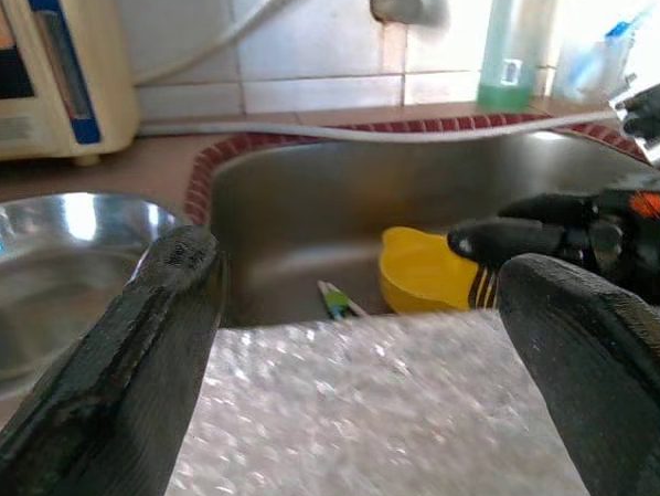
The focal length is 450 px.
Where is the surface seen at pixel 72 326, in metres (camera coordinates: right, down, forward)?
(-0.122, 0.037, 0.211)

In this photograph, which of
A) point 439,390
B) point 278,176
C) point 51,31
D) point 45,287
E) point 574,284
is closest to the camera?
point 574,284

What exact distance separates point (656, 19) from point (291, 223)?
0.482 metres

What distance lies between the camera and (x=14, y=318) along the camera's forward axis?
0.707 feet

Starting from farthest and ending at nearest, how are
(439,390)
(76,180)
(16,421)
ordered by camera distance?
1. (76,180)
2. (439,390)
3. (16,421)

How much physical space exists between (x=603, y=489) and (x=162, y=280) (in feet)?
0.260

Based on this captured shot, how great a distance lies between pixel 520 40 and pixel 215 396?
0.501 metres

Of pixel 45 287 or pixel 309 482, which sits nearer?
pixel 309 482

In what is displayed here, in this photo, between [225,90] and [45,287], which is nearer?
[45,287]

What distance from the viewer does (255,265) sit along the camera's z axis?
0.444 meters

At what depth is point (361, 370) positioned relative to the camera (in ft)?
0.440

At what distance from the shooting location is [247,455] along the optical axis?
0.113 meters

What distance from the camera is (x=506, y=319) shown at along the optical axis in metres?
0.102

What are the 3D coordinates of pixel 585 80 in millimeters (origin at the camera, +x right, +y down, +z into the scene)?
(298, -196, 502)

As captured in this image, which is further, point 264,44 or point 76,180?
point 264,44

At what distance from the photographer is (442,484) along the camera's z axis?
0.359ft

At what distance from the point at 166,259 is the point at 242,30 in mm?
452

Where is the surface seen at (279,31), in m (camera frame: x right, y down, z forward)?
(-0.054, -0.235, 0.474)

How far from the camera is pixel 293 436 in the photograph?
0.117 metres

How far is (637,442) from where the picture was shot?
62 millimetres

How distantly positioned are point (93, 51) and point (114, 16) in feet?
0.269

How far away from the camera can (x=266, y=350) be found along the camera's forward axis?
136 millimetres

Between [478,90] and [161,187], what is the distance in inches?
15.25
